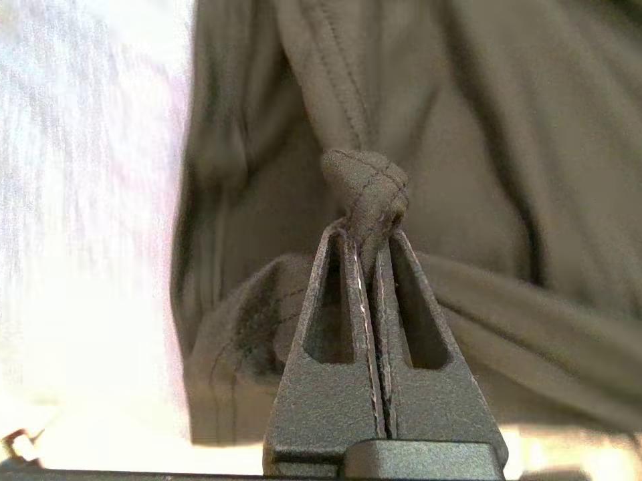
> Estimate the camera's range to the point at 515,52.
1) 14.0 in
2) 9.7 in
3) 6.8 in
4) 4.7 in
3
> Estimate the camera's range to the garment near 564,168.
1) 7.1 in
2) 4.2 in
1
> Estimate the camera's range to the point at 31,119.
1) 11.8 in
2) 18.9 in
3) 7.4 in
3
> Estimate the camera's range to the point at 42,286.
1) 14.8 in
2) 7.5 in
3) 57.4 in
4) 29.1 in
2
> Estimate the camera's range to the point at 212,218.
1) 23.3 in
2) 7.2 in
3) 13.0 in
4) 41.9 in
2
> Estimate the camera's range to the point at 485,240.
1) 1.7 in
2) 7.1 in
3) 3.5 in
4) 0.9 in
2
